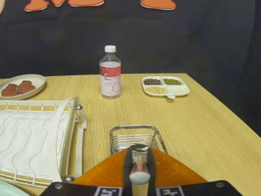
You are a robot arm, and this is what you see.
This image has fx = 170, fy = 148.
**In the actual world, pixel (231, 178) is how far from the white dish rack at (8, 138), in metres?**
0.466

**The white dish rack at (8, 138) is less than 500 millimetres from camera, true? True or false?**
true

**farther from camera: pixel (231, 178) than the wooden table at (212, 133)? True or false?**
false

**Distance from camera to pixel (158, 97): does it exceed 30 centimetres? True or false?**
true

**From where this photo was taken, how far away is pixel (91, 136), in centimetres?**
34.1

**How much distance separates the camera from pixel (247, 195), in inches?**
7.2

